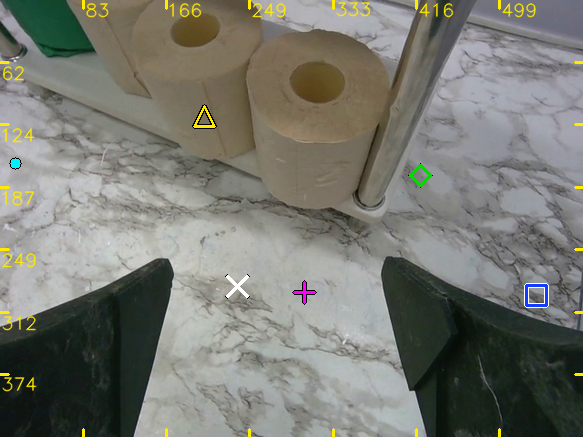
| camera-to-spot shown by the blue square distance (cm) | 37 |
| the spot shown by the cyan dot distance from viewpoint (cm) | 45 |
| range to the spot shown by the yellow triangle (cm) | 30 |
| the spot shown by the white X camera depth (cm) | 38 |
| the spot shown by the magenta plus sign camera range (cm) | 38 |
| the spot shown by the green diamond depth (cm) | 43 |
